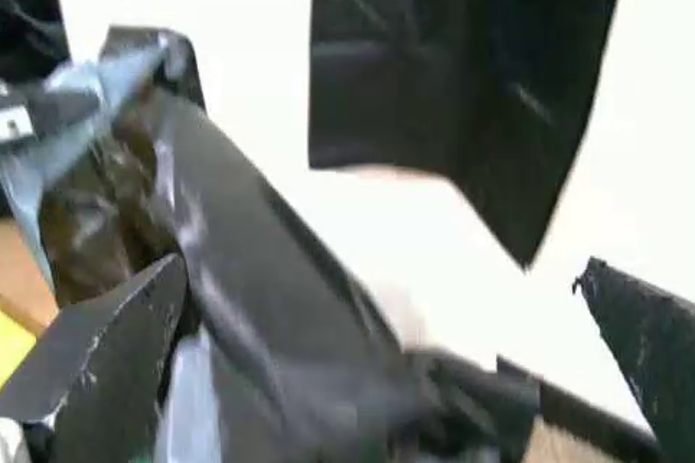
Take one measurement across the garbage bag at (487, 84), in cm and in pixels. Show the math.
Physical size ≈ 26.7 cm
Opposite edges: (311, 78), (594, 88)
Size in the image = √((594 - 311)² + (88 - 78)²) = 283 px
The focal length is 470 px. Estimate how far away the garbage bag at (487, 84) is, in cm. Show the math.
Depth = focal length · physical size / size in the image = 470 · 26.7 / 283 = 44.3 cm
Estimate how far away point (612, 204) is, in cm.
47.5
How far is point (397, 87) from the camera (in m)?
0.50
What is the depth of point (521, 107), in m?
0.44
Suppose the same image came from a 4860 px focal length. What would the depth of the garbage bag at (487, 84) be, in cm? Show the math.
Depth = focal length · physical size / size in the image = 4860 · 26.7 / 283 = 458.5 cm
